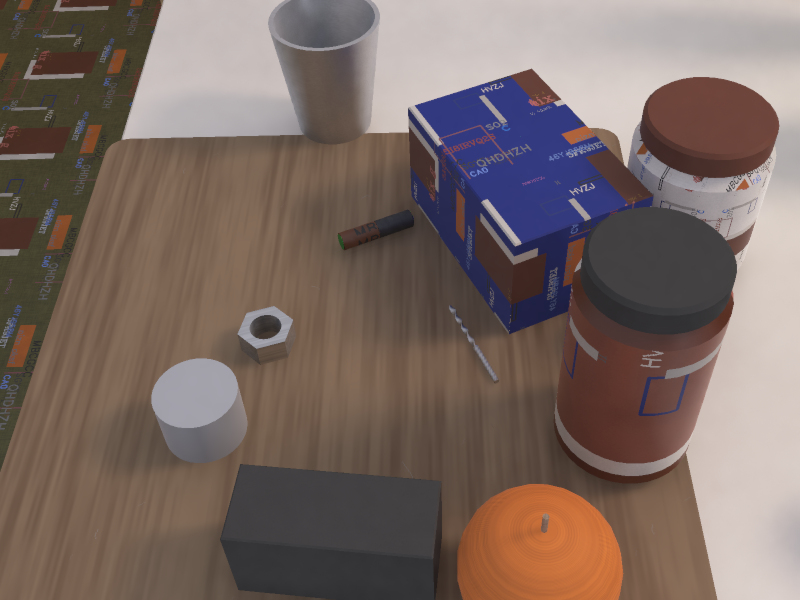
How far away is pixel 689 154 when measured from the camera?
1.527 ft

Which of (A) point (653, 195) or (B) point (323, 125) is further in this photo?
(B) point (323, 125)

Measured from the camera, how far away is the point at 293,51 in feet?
1.864

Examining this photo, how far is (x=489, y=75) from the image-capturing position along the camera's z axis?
0.673 m

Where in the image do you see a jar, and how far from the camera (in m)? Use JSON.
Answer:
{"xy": [707, 153], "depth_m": 0.463}

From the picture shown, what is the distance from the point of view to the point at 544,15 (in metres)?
0.719

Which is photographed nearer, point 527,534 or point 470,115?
point 527,534

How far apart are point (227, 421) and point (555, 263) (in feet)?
0.584

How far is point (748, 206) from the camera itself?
1.601ft

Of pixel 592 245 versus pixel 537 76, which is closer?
pixel 592 245

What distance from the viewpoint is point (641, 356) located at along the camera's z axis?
0.379 metres

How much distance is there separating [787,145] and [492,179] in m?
0.229

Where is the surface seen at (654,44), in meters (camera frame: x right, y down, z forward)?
(0.179, -0.180, 0.690)

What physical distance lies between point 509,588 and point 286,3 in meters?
0.386

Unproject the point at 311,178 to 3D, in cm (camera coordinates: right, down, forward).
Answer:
(-5.5, -7.5, 60.5)

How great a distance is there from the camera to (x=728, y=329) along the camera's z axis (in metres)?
0.515

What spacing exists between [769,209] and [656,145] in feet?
0.444

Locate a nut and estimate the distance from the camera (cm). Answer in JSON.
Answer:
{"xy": [263, 325], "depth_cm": 51.9}

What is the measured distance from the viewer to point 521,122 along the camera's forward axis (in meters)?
0.527
